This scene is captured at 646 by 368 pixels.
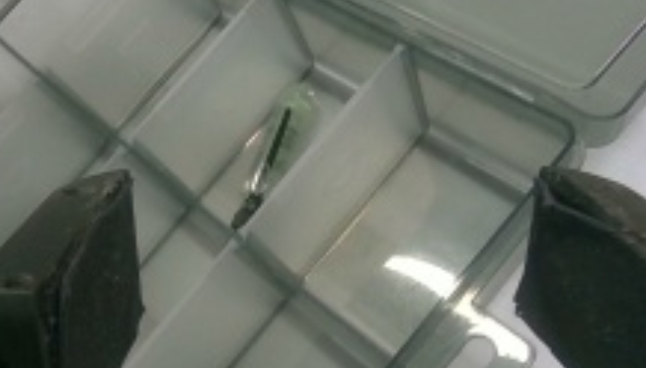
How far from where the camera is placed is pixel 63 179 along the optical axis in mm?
228

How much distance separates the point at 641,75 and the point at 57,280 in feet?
0.568

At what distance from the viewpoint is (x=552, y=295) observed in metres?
0.091

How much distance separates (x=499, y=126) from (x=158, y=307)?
117mm

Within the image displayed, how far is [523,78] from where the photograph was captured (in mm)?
198

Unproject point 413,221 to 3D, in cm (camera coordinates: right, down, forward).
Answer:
(2.6, 1.1, 18.8)

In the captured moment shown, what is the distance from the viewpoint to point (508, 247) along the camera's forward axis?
142 millimetres

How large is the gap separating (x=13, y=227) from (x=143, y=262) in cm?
5.3

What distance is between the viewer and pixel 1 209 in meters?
0.214

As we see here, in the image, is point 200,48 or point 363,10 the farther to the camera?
point 200,48

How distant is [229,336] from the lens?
175 mm

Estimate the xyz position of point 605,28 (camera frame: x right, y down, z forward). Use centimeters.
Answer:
(8.3, -4.6, 19.9)

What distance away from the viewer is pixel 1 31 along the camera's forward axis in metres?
0.231

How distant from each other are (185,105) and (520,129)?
3.81 inches

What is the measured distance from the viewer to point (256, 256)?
0.162 meters

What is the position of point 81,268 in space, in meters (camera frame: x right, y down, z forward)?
(-0.029, 0.010, 0.076)

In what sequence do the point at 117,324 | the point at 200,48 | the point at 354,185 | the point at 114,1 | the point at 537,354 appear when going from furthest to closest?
the point at 200,48 → the point at 114,1 → the point at 354,185 → the point at 537,354 → the point at 117,324

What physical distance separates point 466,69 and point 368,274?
63mm

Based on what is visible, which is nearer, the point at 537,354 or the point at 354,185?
the point at 537,354

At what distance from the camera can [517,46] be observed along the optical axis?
0.204 metres

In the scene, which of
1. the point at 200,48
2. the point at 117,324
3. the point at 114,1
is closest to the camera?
the point at 117,324

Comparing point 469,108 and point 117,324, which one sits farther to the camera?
point 469,108

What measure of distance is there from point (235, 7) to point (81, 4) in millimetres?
60
